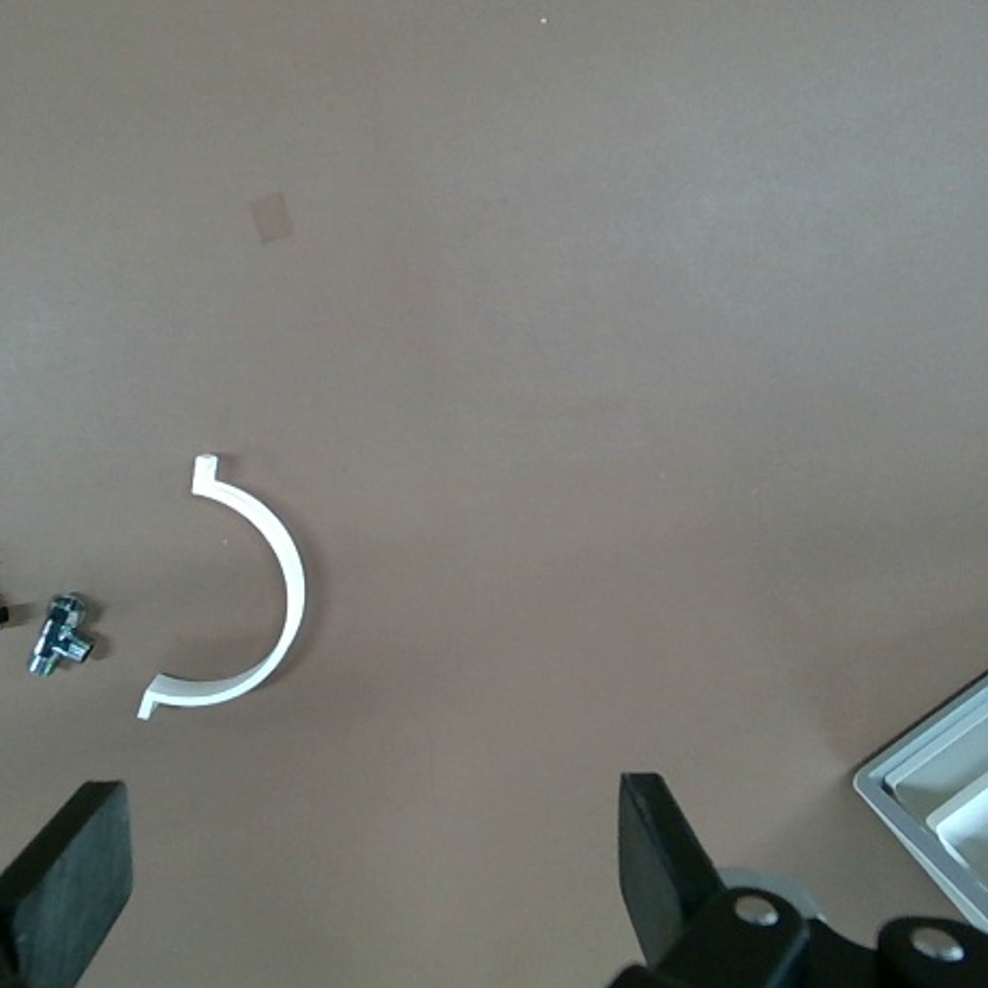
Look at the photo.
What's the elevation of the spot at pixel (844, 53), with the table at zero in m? 0.000 m.
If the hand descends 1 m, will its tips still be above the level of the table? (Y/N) N.
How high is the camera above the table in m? 0.565 m.
